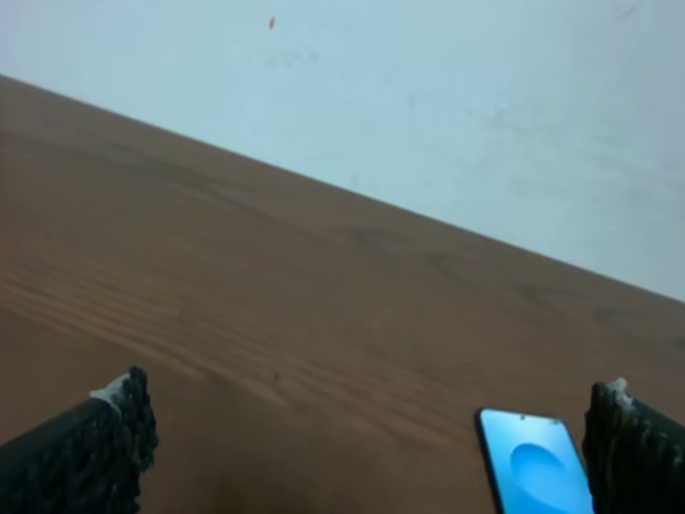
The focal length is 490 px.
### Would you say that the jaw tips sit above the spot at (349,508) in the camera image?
yes

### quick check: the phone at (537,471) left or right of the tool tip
right

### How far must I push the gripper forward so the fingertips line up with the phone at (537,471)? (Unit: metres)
0.161

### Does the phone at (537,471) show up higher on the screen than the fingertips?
no

